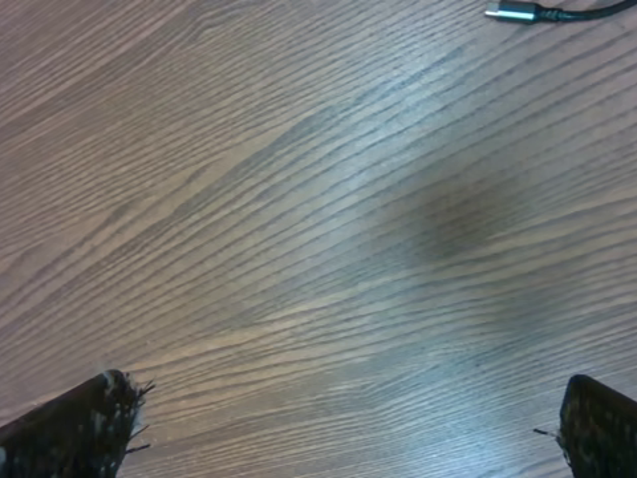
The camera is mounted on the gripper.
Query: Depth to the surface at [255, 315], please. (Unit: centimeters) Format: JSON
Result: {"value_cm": 32.8}
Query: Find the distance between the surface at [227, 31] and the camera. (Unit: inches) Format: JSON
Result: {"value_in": 11.6}
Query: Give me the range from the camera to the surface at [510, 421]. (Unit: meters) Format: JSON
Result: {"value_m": 0.293}
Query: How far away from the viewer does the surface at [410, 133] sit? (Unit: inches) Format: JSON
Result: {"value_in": 10.8}
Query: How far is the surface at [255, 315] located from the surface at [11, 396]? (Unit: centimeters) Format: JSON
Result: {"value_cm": 25.2}
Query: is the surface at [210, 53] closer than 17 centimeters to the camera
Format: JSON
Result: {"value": false}
